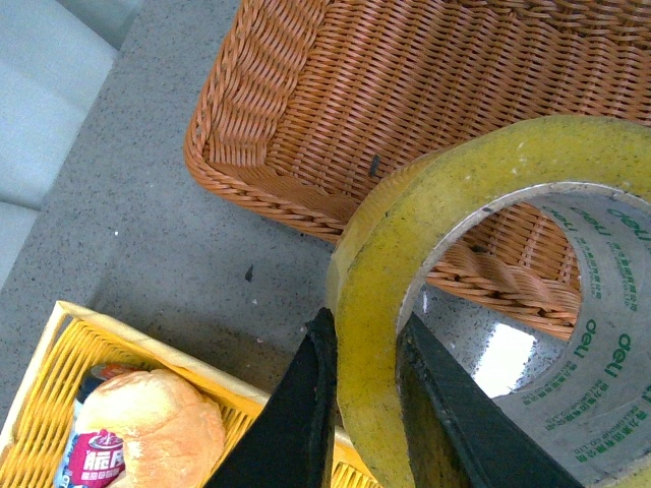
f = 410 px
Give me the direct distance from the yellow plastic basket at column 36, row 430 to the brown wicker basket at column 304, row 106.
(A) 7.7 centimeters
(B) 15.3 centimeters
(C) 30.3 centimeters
C
